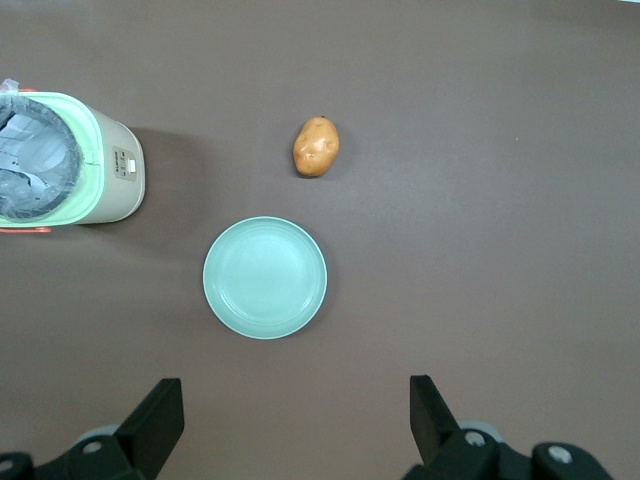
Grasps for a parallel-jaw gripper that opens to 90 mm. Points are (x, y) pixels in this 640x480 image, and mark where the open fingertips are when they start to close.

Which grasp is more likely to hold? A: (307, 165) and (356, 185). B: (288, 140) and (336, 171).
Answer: B

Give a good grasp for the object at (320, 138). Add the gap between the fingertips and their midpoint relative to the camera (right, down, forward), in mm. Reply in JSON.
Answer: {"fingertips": [[293, 135], [340, 161]], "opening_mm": 85, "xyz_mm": [-12, -145, 606]}

